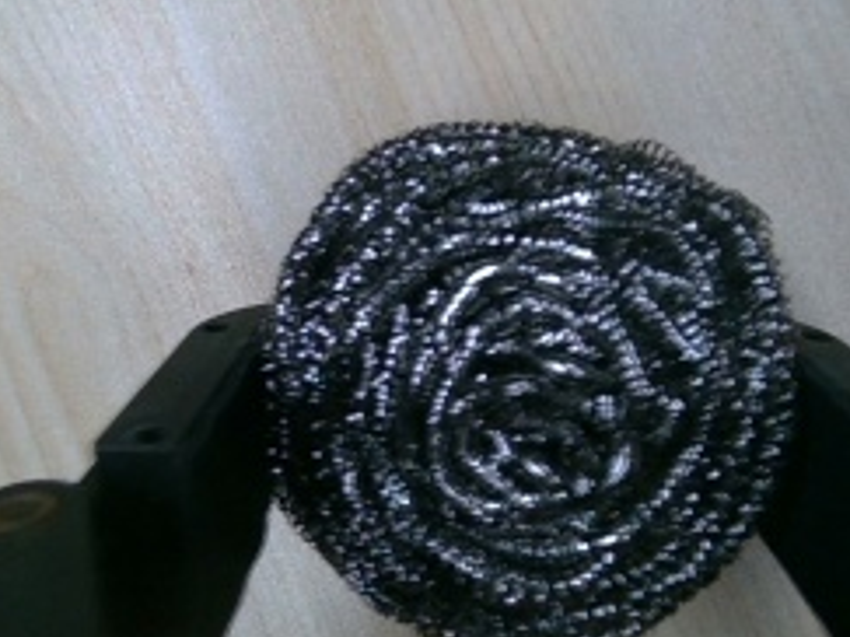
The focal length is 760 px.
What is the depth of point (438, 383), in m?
0.064
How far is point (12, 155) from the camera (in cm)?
11.8
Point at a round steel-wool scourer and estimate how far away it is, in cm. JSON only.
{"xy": [529, 337], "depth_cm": 6.3}
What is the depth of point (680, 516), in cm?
6.4
